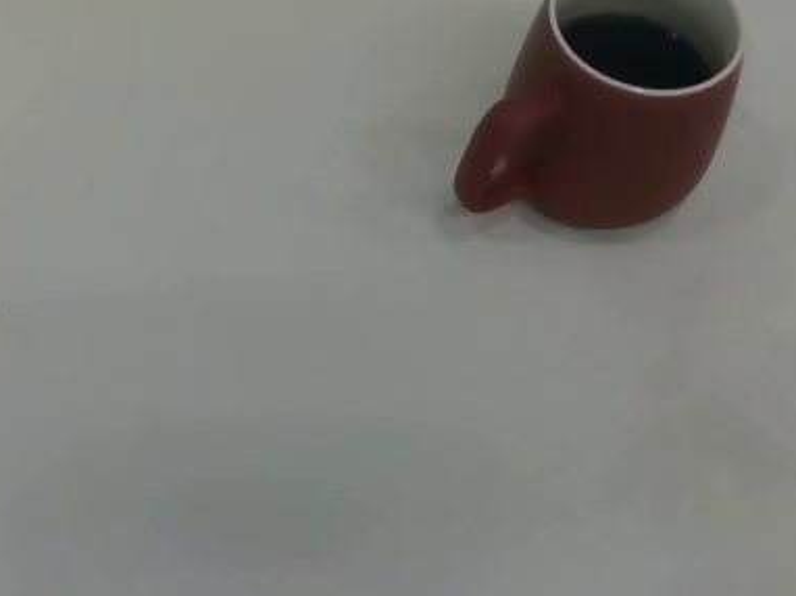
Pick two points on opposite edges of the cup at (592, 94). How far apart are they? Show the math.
Actual size ~ 9.2 cm
Endpoints: (519, 55), (712, 158)
Size in the image = sqrt((712 - 519)**2 + (158 - 55)**2) = 219 px
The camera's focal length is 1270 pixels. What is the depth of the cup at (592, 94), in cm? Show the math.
Depth = focal length * actual size / size in the image = 1270 * 9.2 / 219 = 53.4 cm
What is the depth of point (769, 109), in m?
0.601
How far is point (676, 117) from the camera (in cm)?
49.4
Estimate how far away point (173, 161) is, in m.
0.577
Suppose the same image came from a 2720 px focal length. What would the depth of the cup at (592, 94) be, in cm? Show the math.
Depth = focal length * actual size / size in the image = 2720 * 9.2 / 219 = 114.3 cm
